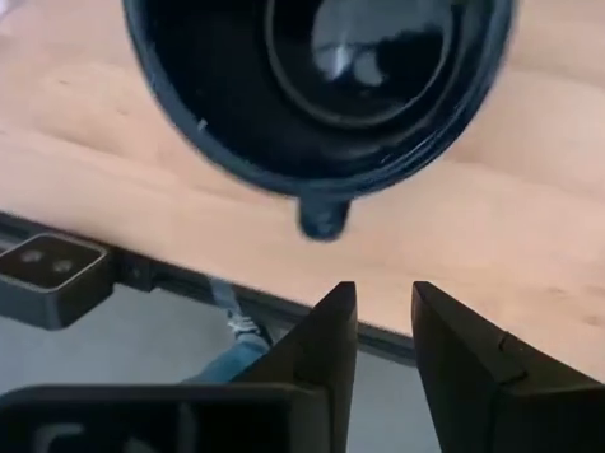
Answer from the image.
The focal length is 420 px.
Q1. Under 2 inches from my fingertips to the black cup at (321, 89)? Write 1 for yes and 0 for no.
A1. 0

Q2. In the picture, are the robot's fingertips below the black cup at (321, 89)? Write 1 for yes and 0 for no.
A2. 1

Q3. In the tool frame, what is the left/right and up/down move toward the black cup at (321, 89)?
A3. left by 0.9 inches / up by 1.9 inches

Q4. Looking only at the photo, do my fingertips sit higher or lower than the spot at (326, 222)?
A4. lower

